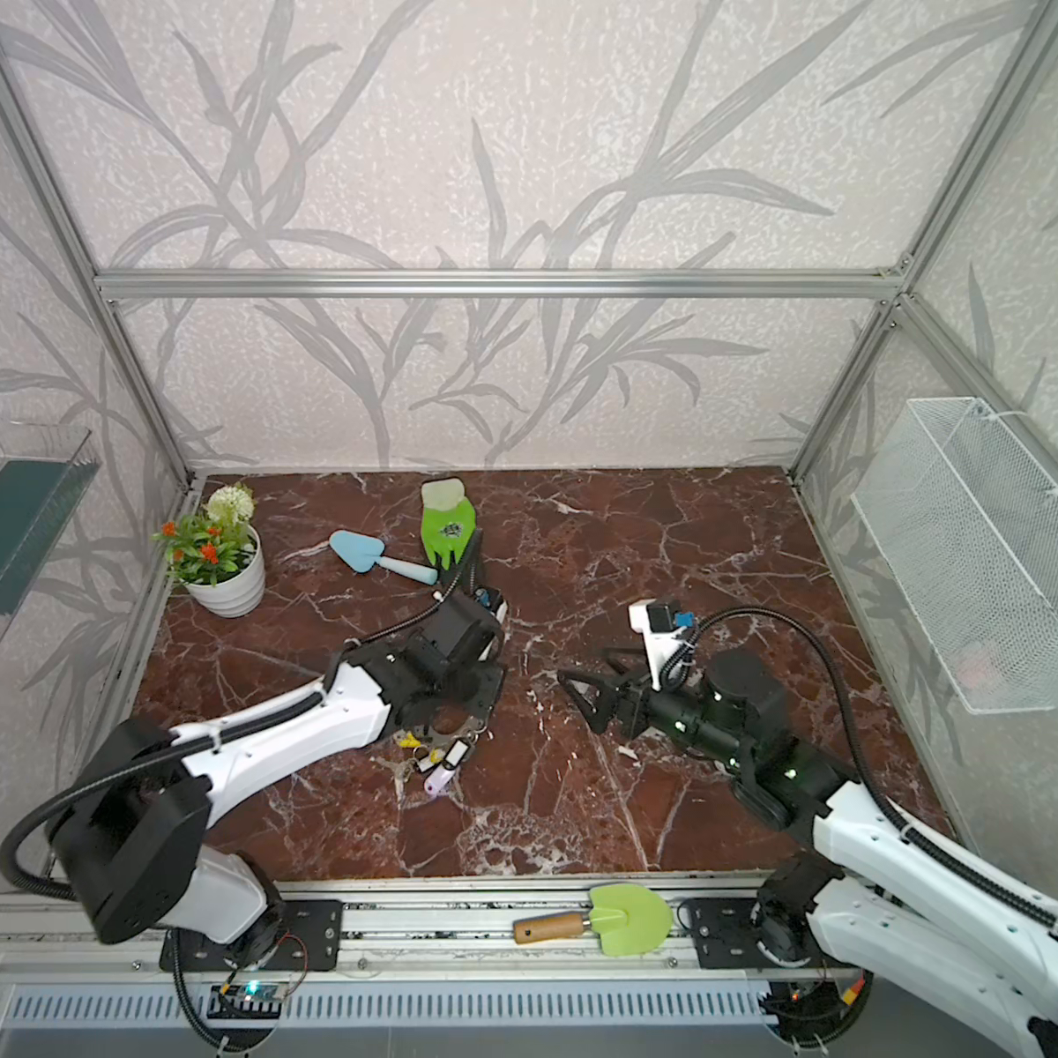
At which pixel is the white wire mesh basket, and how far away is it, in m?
(1012, 618), 0.778 m
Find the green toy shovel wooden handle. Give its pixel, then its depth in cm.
(634, 911), 76.2 cm
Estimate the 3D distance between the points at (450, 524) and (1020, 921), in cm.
84.9
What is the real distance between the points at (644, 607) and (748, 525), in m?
0.576
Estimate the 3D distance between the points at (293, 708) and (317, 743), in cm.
3.8
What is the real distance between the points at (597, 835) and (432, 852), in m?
0.210
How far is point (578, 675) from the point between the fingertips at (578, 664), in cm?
6.1
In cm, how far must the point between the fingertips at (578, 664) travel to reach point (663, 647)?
11.4
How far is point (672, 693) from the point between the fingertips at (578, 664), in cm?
11.9
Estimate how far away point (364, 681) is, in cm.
58.5
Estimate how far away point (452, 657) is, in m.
0.643
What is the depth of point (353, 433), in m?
1.206
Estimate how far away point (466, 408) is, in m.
1.167
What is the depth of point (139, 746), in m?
0.446
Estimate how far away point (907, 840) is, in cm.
51.3
